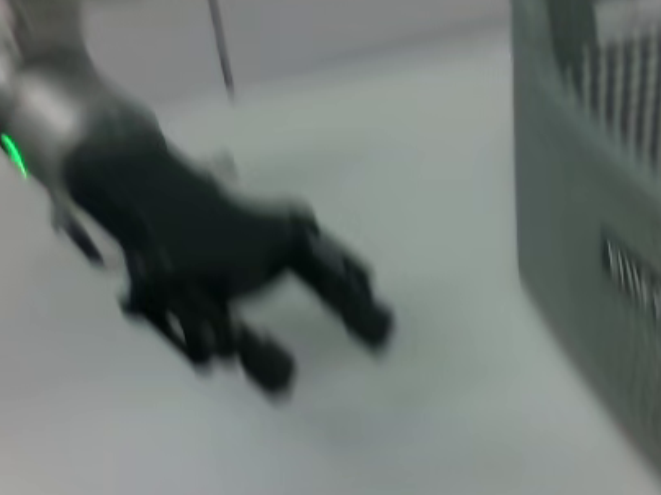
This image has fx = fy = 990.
Along the viewing direction, how far away is the spot at pixel (238,348)? Use millimeters.
Answer:
~417 millimeters
If I drew a straight line from the spot at pixel (282,8) to the spot at pixel (660,89), how long would it be? Use millimeters.
Answer:
~349 millimeters
Camera-wise, the spot at pixel (256,370) or the spot at pixel (508,374), which is closer?
Answer:
the spot at pixel (256,370)
